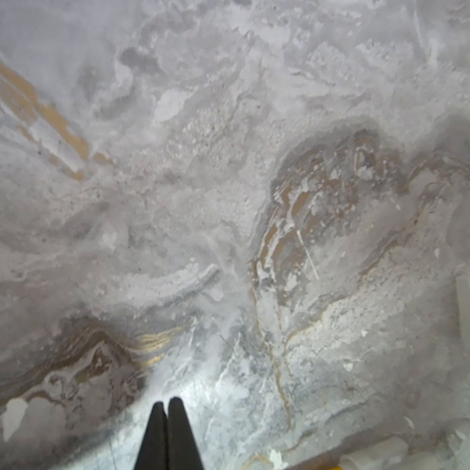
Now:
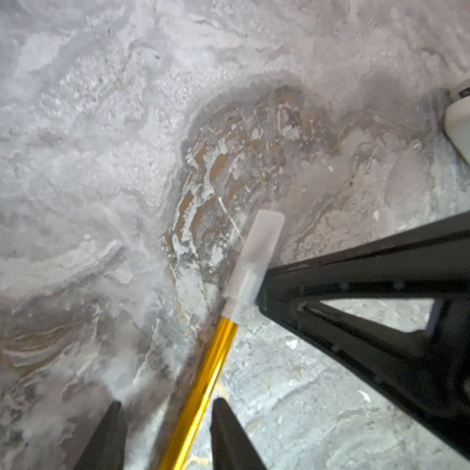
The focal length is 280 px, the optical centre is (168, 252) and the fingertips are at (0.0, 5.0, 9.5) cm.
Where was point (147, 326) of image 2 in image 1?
[231, 338]
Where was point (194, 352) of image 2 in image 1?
[265, 364]
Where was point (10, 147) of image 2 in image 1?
[143, 184]
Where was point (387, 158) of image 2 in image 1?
[453, 198]
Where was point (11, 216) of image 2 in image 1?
[139, 240]
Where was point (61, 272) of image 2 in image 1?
[171, 287]
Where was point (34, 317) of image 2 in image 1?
[148, 323]
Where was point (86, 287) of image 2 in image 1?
[187, 301]
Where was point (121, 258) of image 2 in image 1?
[216, 279]
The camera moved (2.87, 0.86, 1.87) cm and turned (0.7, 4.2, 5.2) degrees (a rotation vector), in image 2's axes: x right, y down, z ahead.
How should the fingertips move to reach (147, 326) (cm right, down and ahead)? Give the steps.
Same point in image 1: (231, 338)
Lens distortion: small
Corrected for the turn = (231, 338) rotated by (-0.7, -4.2, -5.2) degrees = (218, 335)
Shift in x = 218 - 147 = 71 px
Pixels from centre = 218 - 168 = 50 px
Depth = (focal length × move right - pixels from centre × move ahead) / shift = (280 × 2.87 - 50 × 1.87) / 71 = (803.6 - 93.5) / 71 = 710.1 / 71 = 10.0 cm
Right of the camera ≈ -0.7 cm
Down from the camera ≈ 2.4 cm
Offset = (right, down, depth) - fingertips = (-0.7, 2.4, 10.0) - (0.0, 5.0, 9.5) = (-0.7, -2.6, 0.5) cm
Would the fingertips close on that exact spot? no
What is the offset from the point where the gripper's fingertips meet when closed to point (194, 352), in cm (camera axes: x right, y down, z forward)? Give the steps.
Same point in image 1: (265, 364)
Lens distortion: small
Corrected for the turn = (265, 364) rotated by (-0.7, -4.2, -5.2) degrees = (253, 357)
Shift in x = 253 - 194 = 59 px
Pixels from centre = 253 - 168 = 85 px
Depth = (focal length × move right - pixels from centre × move ahead) / shift = (280 × 2.87 - 85 × 1.87) / 59 = (803.6 - 158.95) / 59 = 644.65 / 59 = 10.9 cm
Right of the camera ≈ 1.0 cm
Down from the camera ≈ 3.6 cm
Offset = (right, down, depth) - fingertips = (1.0, 3.6, 10.9) - (0.0, 5.0, 9.5) = (1.0, -1.4, 1.4) cm
Would the fingertips close on that exact spot? no
